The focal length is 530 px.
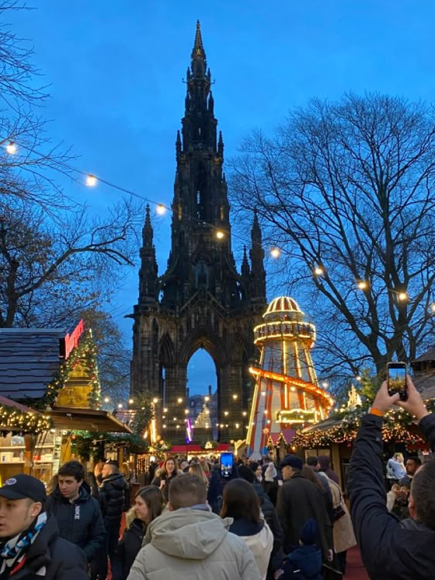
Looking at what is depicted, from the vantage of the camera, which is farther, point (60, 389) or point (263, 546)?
point (60, 389)

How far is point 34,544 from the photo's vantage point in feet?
7.08

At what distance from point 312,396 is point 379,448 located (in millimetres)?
22960

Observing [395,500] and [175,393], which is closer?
[395,500]

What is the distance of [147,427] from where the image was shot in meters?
32.0

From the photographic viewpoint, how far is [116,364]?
44593 mm

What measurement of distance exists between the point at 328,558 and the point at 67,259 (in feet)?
44.6

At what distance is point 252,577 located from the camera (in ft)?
7.78

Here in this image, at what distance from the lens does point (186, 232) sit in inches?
2445

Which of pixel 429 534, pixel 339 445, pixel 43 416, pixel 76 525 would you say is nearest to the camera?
pixel 429 534

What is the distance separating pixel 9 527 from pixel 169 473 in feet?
26.6

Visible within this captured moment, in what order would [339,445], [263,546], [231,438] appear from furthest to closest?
[231,438], [339,445], [263,546]

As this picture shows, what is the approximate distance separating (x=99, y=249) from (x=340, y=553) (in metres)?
7.81

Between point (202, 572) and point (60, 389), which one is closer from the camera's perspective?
point (202, 572)

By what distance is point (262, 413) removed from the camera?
24.6 m

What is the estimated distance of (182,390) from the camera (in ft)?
183

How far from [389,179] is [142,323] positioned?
42236 mm

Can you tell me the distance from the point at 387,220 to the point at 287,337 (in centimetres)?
1010

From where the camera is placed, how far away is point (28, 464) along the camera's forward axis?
8.95 meters

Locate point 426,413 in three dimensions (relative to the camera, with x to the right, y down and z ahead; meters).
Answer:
(0.88, 0.52, 2.17)

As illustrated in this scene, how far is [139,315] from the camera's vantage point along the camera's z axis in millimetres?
55790

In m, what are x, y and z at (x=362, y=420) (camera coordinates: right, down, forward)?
(0.59, 0.53, 2.12)

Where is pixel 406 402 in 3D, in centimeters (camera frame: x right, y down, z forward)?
(79, 47, 216)
